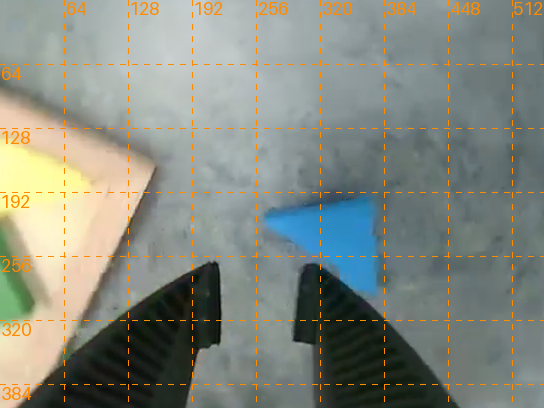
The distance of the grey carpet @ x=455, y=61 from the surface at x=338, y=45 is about 0.038 m.
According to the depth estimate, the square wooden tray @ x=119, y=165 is 0.155 m from the camera.
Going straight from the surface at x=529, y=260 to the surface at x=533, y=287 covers 0.011 m.
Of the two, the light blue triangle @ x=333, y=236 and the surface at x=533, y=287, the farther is the surface at x=533, y=287.
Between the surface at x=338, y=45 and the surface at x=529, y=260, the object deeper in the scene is the surface at x=529, y=260.
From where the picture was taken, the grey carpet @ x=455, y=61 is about 0.169 m away.
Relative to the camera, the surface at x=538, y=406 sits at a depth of 0.221 m.
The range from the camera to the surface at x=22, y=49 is 0.149 m.
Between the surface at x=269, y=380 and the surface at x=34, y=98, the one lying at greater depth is the surface at x=269, y=380.
